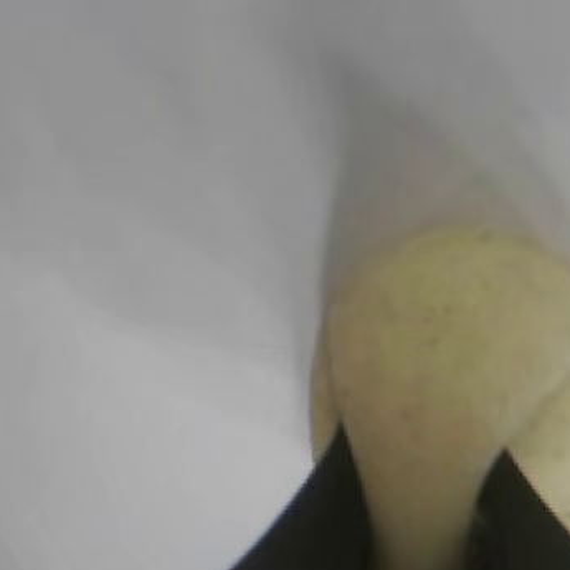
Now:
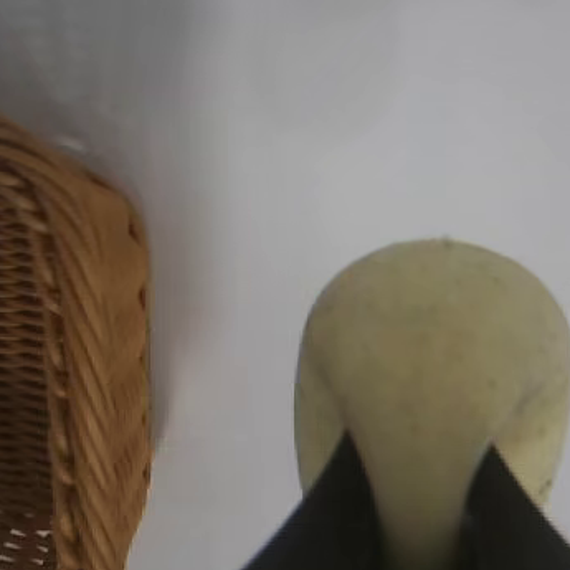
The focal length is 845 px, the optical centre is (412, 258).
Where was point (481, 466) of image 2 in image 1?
on the gripper
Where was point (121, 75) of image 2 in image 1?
out of view
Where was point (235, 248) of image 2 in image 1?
out of view
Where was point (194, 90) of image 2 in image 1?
out of view
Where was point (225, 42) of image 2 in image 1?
out of view
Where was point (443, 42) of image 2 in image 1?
out of view
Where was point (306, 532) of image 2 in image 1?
on the gripper
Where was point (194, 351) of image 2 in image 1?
out of view
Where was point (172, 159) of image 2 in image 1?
out of view
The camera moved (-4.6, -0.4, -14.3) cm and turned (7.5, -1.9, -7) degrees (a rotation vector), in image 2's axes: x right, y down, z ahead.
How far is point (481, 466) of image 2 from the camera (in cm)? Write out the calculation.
In image 1: it moves with the camera, so can't triangulate
Depth by eye: about 10.1 cm
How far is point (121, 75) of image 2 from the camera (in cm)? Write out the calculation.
In image 1: out of view, so can't triangulate
Depth by eye: about 30.0 cm
